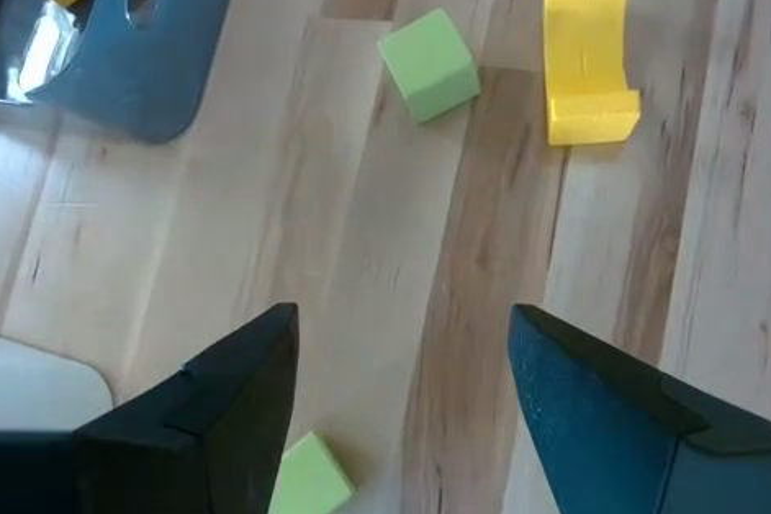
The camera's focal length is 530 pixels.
What would you say the width of the green cube at (428, 56) is (meters)?
0.030 m

Estimate depth: the green cube at (428, 56). Report lengths in meters.
0.210 m

